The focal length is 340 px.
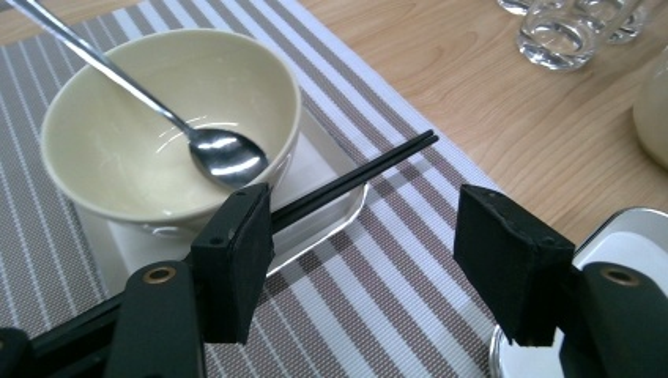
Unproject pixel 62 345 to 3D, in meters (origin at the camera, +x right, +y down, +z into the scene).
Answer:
(-0.047, 0.027, 0.059)

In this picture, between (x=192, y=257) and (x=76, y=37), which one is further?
(x=76, y=37)

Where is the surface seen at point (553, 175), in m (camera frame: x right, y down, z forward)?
(0.154, -0.009, 0.237)

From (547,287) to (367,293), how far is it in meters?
0.130

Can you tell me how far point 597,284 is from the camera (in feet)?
0.207

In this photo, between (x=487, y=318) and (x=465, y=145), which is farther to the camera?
(x=465, y=145)

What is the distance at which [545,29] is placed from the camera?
0.929 ft

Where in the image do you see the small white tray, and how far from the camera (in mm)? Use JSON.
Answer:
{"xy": [323, 216], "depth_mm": 212}

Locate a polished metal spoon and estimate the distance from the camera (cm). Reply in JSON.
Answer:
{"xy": [224, 155], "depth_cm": 19.5}

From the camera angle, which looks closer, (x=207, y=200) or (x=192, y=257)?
(x=192, y=257)

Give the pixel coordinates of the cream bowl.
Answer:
(169,125)

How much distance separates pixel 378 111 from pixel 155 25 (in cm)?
21.4

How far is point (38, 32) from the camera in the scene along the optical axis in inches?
11.44

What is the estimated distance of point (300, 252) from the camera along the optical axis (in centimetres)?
19.8

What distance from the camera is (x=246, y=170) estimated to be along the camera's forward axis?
0.196 m

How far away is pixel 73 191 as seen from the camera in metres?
0.141

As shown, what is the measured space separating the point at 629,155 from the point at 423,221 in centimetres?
17.0

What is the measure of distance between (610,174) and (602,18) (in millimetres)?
143

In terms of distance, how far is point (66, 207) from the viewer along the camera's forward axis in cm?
21.1

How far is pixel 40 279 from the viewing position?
18.9 cm
